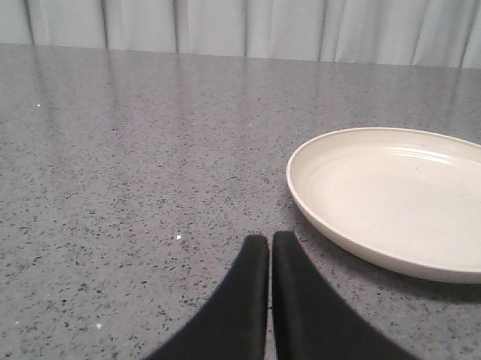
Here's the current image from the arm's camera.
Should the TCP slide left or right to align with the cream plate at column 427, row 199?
right

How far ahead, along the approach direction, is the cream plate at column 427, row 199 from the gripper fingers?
0.198 m

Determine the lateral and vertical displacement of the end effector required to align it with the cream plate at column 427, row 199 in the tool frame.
0.127 m to the right, then 0.085 m down

